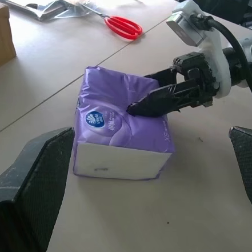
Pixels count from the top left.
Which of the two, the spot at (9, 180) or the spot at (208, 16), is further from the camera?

The spot at (208, 16).

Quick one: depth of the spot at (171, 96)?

24.1cm.

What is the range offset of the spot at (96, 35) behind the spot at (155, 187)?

22.5cm.

